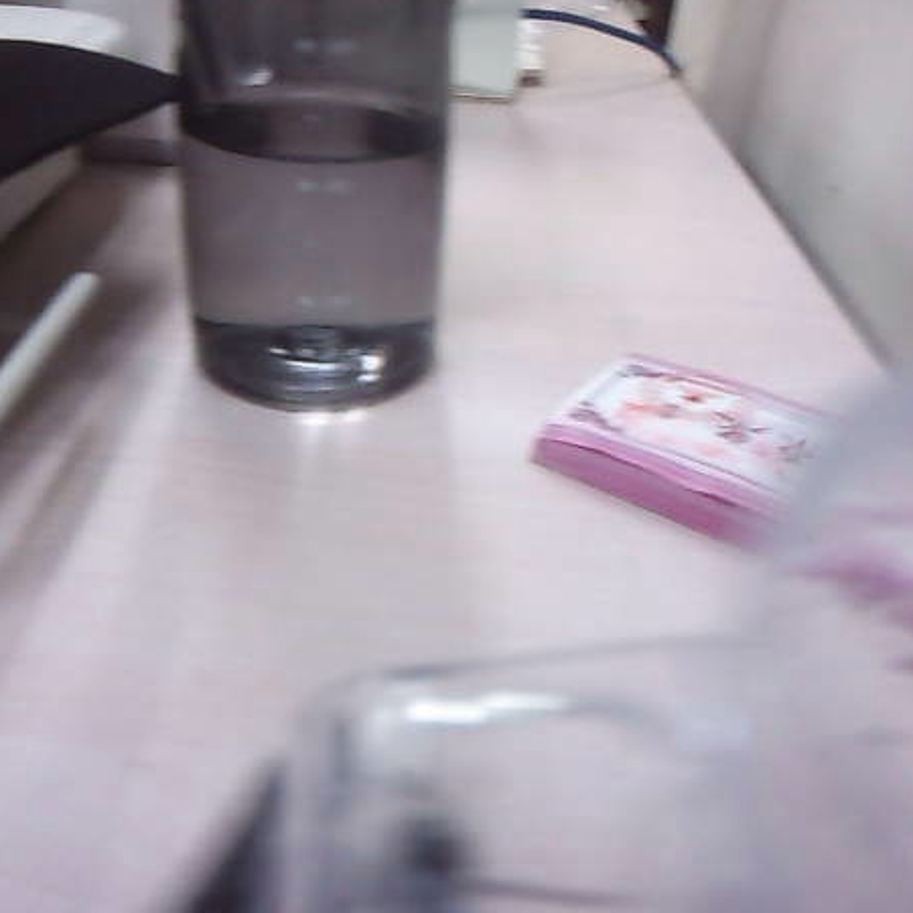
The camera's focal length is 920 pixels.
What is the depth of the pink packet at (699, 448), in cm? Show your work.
Physical size ≈ 5.5 cm
Endpoints: (573, 398), (780, 481)
Size in the image = √((780 - 573)² + (481 - 398)²) = 223 px
Depth = focal length · physical size / size in the image = 920 · 5.5 / 223 = 22.7 cm
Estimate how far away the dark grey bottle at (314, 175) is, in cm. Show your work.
Physical size ≈ 6.5 cm
Endpoints: (181, 175), (445, 175)
Size in the image = 445 - 181 = 264 px
Depth = focal length · physical size / size in the image = 920 · 6.5 / 264 = 22.7 cm
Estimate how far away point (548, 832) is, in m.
0.14
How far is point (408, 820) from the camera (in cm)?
14.3
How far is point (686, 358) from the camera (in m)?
0.28
